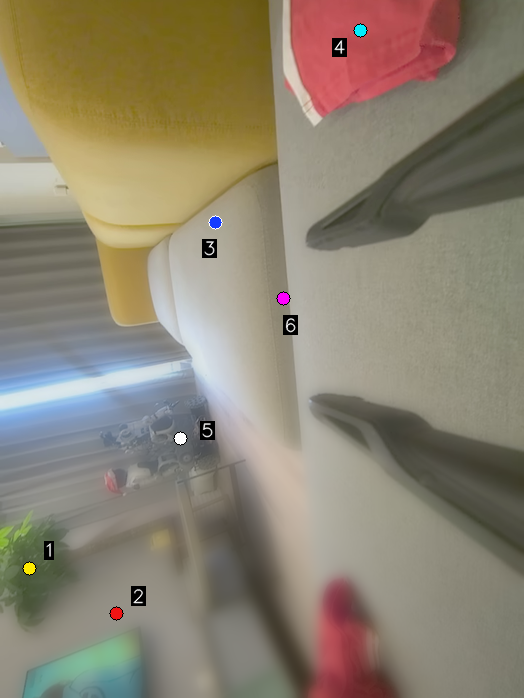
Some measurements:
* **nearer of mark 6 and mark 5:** Mark 6.
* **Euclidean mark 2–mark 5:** 1.39 meters.
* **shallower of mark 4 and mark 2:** Mark 4.
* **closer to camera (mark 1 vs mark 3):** Mark 3.
